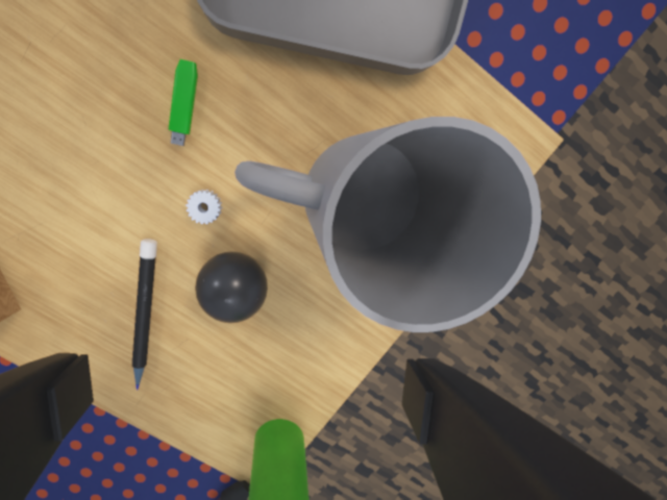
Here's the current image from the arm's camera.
<question>What's the z-distance of the pen seen at (143, 307) from the camera? In m, please. Number only.</question>
<answer>0.22</answer>
<question>I want to know how far the mug seen at (416, 219) is from the camera. In m, please. Number only.</question>
<answer>0.23</answer>
<question>I'm wondering how far the mug seen at (416, 219) is from the pen seen at (143, 307). In m, please. Number only.</question>
<answer>0.18</answer>
<question>Camera-to-plug seen at (182, 101) range? In m, please. Number only.</question>
<answer>0.20</answer>
<question>please estimate depth for the ball seen at (231, 286)
In m, please. Number only.</question>
<answer>0.19</answer>
<question>The cylinder seen at (278, 463) is how far from the camera? In m, please. Number only.</question>
<answer>0.23</answer>
<question>How do the gear seen at (198, 209) and pixel (450, 309) compare, which is closer to the camera?</question>
<answer>pixel (450, 309)</answer>
